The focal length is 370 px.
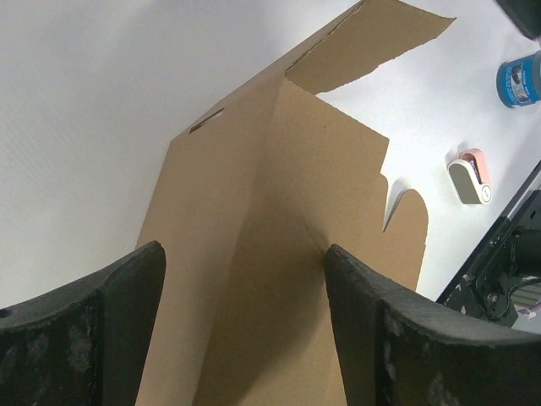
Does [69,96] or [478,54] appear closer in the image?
[69,96]

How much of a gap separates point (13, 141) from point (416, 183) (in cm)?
38.7

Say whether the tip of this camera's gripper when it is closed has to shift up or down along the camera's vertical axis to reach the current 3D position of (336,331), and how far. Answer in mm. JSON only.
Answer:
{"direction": "down", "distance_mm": 26}

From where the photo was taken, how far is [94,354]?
8.5 centimetres

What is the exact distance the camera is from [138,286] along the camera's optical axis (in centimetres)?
11.5

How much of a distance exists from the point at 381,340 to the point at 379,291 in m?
0.01

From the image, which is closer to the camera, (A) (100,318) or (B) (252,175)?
(A) (100,318)

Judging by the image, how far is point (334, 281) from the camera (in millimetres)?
128

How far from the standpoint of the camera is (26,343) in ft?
0.20

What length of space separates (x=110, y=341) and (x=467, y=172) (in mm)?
440

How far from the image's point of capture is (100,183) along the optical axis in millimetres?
266

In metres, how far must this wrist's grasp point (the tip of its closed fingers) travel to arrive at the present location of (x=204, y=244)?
0.02

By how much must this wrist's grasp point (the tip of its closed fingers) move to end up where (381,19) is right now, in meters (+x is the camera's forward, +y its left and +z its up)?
(0.014, -0.061, 0.100)

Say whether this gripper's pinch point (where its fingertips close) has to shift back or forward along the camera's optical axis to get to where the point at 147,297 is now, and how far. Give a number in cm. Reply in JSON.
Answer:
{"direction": "back", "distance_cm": 2.4}

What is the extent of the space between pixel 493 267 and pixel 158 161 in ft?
1.42

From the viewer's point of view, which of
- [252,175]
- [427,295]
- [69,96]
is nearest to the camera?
[252,175]

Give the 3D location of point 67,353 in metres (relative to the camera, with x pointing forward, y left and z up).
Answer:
(0.073, 0.042, -0.031)

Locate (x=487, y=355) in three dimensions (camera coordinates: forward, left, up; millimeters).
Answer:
(47, -27, -19)

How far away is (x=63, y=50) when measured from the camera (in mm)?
253

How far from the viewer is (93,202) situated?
0.26m

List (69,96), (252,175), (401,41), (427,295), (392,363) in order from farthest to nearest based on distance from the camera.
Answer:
(427,295) → (69,96) → (401,41) → (252,175) → (392,363)

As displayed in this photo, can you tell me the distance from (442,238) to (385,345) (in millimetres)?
409

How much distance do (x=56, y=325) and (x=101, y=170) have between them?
0.718 feet

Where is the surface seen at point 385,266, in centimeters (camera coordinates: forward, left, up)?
(39.6, -12.4, -6.9)

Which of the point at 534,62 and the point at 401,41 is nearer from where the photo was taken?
the point at 401,41

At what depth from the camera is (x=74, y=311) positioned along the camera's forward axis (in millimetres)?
77

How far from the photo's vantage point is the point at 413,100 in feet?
1.37
